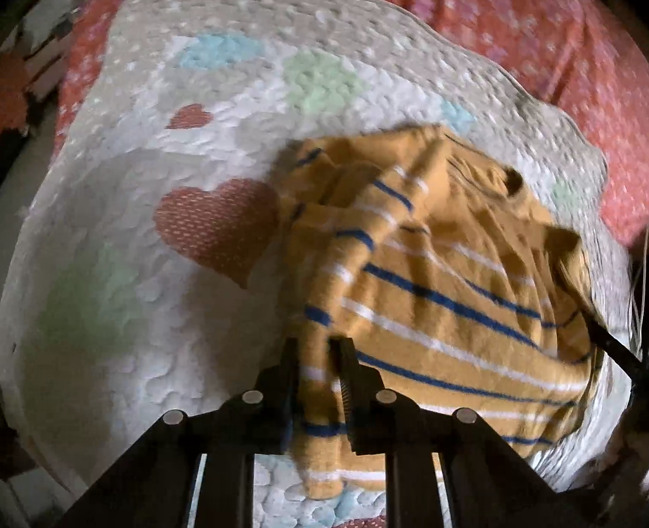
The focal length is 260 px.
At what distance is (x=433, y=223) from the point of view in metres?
0.169

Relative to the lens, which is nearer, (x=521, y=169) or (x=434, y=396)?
(x=434, y=396)

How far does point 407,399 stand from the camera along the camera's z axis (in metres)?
0.072

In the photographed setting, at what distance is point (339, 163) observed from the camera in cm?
20.1

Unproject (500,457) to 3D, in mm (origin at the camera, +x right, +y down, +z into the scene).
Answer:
(48, 51, 44)

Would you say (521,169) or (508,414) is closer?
(508,414)

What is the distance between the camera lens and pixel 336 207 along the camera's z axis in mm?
155

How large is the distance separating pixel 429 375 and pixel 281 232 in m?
0.131

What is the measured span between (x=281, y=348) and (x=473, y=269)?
128 mm

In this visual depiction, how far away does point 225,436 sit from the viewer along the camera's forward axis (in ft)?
0.188

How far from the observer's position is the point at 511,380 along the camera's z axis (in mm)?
128

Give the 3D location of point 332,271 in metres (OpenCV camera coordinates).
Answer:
(0.004, 0.003, 0.122)

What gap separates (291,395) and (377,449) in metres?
0.034

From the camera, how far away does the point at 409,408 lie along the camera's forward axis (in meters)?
0.069

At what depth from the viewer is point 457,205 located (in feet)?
0.594

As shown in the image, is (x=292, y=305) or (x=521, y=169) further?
(x=521, y=169)

